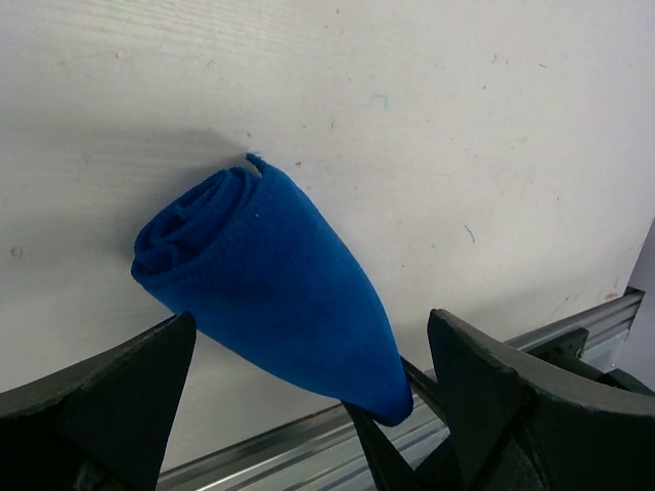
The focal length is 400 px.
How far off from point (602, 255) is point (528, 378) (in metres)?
0.536

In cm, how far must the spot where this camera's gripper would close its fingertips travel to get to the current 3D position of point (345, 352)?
5.8

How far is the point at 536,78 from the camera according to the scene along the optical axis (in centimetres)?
31.4

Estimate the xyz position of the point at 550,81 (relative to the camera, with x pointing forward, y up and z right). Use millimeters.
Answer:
(325, 138, 178)

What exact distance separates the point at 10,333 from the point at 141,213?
7.5cm

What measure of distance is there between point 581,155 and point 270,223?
36.9 centimetres

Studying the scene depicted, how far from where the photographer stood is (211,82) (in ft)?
0.594

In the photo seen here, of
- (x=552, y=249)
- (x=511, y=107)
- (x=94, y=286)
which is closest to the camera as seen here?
(x=94, y=286)

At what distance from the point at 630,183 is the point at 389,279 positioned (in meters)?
0.398

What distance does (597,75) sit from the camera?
1.190ft

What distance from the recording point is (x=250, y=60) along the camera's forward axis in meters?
0.187

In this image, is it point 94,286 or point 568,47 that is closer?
point 94,286

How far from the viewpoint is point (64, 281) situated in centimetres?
17.5

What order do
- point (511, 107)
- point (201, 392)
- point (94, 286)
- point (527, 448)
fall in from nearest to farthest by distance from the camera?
1. point (527, 448)
2. point (94, 286)
3. point (201, 392)
4. point (511, 107)

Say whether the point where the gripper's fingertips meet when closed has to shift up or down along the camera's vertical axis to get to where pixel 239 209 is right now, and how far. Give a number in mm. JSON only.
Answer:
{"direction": "up", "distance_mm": 41}

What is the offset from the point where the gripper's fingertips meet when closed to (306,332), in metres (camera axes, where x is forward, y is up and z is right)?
(0.038, -0.015, -0.005)

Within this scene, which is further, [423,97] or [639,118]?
[639,118]

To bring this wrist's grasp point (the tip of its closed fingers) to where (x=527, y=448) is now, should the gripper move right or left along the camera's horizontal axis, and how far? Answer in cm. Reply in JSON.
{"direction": "right", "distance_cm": 4.6}

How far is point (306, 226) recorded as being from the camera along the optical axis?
178 mm

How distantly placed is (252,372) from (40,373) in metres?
0.112

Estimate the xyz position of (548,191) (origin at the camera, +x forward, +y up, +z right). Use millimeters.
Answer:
(384, 55, 207)

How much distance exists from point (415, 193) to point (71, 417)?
0.242m

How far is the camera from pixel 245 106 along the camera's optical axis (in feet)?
0.634

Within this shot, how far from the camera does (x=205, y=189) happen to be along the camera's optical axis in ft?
0.599

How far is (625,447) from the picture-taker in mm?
52

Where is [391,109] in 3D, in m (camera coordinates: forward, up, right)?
(0.244, 0.085, 0.035)

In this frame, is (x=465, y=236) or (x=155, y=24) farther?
(x=465, y=236)
